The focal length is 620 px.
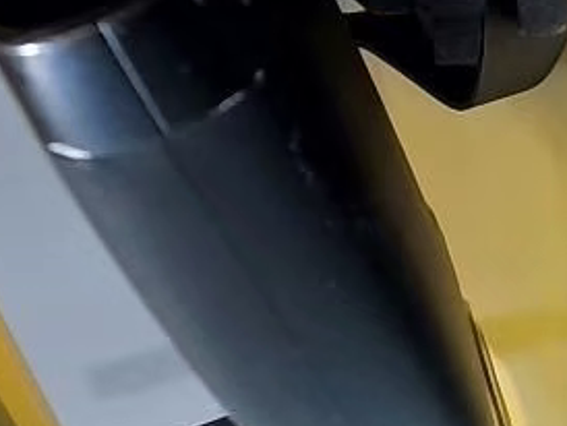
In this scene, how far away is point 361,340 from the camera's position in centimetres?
6.8

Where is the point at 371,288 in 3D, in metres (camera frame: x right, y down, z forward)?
(0.009, 0.008, 0.065)

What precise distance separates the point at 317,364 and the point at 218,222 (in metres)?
0.02

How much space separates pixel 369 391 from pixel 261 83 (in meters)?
0.04

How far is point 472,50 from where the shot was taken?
165 mm

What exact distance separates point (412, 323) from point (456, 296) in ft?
0.04

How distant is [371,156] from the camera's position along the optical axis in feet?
0.21

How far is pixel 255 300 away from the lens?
0.06 metres

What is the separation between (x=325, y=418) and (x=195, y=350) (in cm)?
1.7

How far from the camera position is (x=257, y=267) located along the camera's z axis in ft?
0.20

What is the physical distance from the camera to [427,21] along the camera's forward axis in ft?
0.50

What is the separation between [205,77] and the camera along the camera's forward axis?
53mm

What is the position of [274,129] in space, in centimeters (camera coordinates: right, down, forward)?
(-0.1, -0.8, 5.6)

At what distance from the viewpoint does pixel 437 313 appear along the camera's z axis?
72 mm

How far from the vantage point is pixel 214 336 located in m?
0.07

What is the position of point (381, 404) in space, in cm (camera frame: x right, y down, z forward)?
(1.1, 2.2, 7.3)
